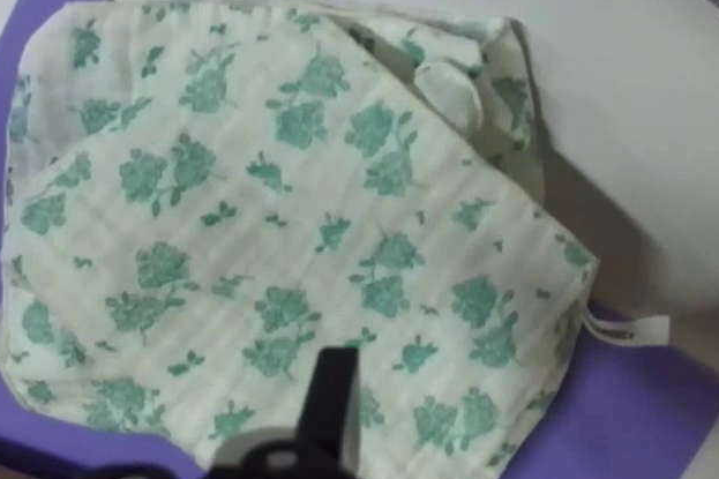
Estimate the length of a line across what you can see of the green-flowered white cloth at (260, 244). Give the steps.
Actual span ≈ 16.8 cm
Edge pixels: (3, 217), (593, 279)
Span in the image = √((593 − 3)² + (279 − 217)²) = 593 px
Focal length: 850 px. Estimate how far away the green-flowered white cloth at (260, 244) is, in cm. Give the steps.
Depth = focal length × actual span / span in the image = 850 × 16.8 / 593 = 24.1 cm
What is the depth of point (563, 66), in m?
0.257
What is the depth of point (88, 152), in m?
0.242
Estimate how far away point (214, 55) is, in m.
0.241
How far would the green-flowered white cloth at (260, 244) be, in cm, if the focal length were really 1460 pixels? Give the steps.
Depth = focal length × actual span / span in the image = 1460 × 16.8 / 593 = 41.4 cm
